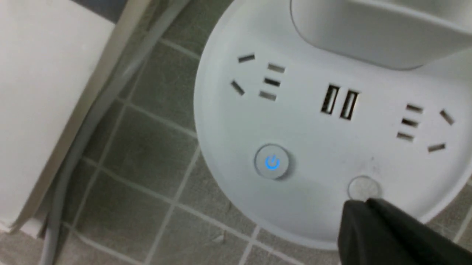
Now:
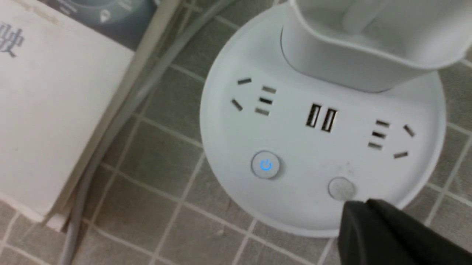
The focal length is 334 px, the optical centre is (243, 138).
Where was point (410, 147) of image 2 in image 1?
[448, 138]
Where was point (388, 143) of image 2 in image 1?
[421, 133]
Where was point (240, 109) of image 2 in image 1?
[241, 92]
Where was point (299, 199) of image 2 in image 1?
[313, 201]
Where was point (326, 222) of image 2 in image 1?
hidden
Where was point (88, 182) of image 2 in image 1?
[66, 180]
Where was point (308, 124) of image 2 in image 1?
[323, 110]
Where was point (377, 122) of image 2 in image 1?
[408, 106]
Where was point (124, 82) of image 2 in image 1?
[102, 61]
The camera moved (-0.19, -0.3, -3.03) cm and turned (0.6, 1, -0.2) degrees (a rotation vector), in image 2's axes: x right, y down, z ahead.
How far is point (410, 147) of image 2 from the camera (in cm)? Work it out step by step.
Same point in image 1: (448, 138)
Lens distortion: small
With the camera's turn undone = (448, 138) rotated by (-0.6, -1, 0.2) degrees = (440, 142)
Disparity in x = 440 - 410 = 30 px
Pixels from centre = 440 - 243 = 197 px
Depth = (focal length * move right - pixels from centre * move ahead) / disparity = (334 * (-0.19) - 197 * (-3.03)) / 30 = (-63.46 - (-596.91)) / 30 = 533.45 / 30 = 17.8 cm
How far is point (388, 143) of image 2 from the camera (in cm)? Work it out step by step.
Same point in image 1: (421, 133)
Lens distortion: small
With the camera's turn undone = (421, 133) rotated by (-0.6, -1, 0.2) degrees = (414, 137)
Disparity in x = 414 - 388 = 26 px
Pixels from centre = 414 - 243 = 171 px
Depth = (focal length * move right - pixels from centre * move ahead) / disparity = (334 * (-0.19) - 171 * (-3.03)) / 26 = (-63.46 - (-518.13)) / 26 = 454.67 / 26 = 17.5 cm
